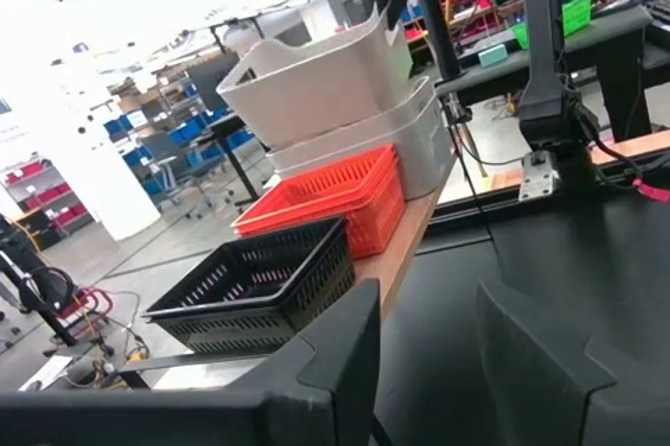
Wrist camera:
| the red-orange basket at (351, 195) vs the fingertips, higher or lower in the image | Higher. |
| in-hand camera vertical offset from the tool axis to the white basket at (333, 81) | Up 3 cm. |
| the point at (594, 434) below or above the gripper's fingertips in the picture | Below. |
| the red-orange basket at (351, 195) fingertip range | 29 cm. |
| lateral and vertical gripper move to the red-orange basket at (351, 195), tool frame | Left 4 cm; down 6 cm. |
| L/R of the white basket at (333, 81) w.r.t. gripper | Left. |
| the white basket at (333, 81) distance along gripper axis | 37 cm. |
